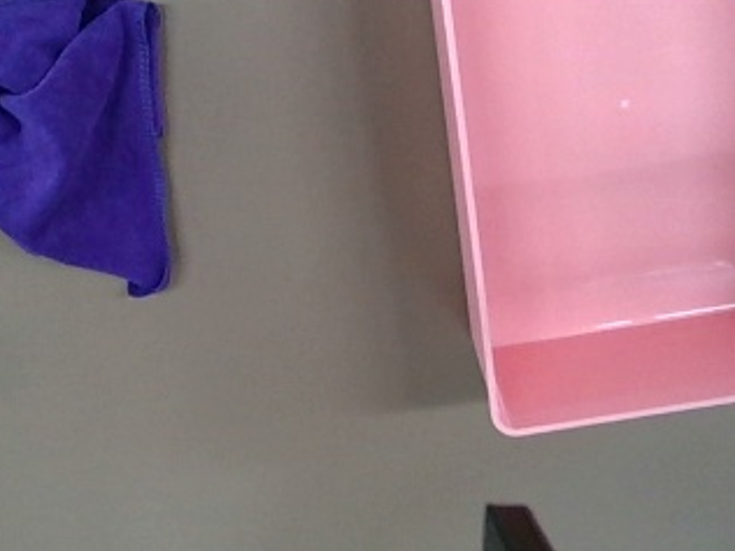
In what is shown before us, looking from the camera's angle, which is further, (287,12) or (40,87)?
(287,12)

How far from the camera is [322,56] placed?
21.85 inches

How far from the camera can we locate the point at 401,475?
0.656 metres

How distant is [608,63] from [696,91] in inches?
2.38

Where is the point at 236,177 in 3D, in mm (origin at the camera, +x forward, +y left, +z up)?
(576, 86, 64)

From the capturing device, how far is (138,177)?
0.559 m

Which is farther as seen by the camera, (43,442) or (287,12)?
(43,442)

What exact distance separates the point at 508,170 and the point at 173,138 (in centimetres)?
21.6

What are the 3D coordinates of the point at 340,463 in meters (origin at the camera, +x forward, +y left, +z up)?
(0.649, 0.020, -0.131)

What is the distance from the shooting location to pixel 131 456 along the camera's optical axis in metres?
0.634

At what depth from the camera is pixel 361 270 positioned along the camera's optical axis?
0.603 meters

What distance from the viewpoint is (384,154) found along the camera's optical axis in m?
0.578

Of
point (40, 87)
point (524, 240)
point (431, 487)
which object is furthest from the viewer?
point (431, 487)

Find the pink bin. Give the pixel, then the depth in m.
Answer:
[457, 98], 0.471 m

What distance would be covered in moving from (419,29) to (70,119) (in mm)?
220

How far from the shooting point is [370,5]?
0.547 meters

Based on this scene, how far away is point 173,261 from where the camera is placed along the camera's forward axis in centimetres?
59.1

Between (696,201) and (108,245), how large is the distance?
1.254 feet
